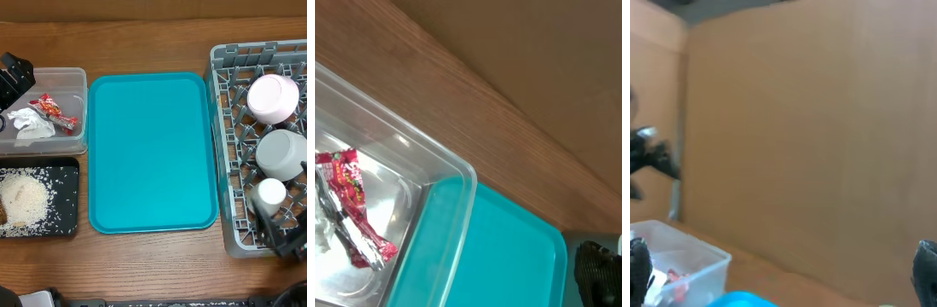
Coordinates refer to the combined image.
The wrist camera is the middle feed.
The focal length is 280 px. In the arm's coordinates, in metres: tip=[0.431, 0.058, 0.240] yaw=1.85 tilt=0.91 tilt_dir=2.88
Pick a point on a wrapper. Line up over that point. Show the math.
Wrapper: at (352, 205)
Spot straight below the gripper: (316, 238)
Error right in the image ~ 0.027 m
Error up in the image ~ 0.034 m
Image right, in the arm's axes = (cos(yaw), sin(yaw)) = (cos(1.85), sin(1.85)) = (-0.276, 0.961)
Image up, in the arm's axes = (-sin(yaw), cos(yaw)) = (-0.961, -0.276)
Move = error right * image right + error up * image up = 0.027 * (-0.276, 0.961) + 0.034 * (-0.961, -0.276) = (-0.040, 0.017) m
New position = tip + move = (0.431, 0.058) + (-0.040, 0.017) = (0.391, 0.075) m
Distance to move = sqrt((-0.040)**2 + 0.017**2) = 0.043 m
Lined up before the move (within 0.02 m)? 0.043 >= 0.02, so no
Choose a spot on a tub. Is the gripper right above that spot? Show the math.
Tub: at (513, 247)
Spot straight below the gripper: (316, 238)
Error right in the image ~ 0.296 m
Error up in the image ~ -0.012 m
Image right, in the arm's axes = (cos(yaw), sin(yaw)) = (cos(1.85), sin(1.85)) = (-0.276, 0.961)
Image up, in the arm's axes = (-sin(yaw), cos(yaw)) = (-0.961, -0.276)
Move = error right * image right + error up * image up = 0.296 * (-0.276, 0.961) + (-0.012) * (-0.961, -0.276) = (-0.070, 0.288) m
New position = tip + move = (0.431, 0.058) + (-0.070, 0.288) = (0.361, 0.346) m
Distance to move = sqrt((-0.070)**2 + 0.288**2) = 0.296 m
Lined up (within 0.02 m)? 0.296 >= 0.02, so no
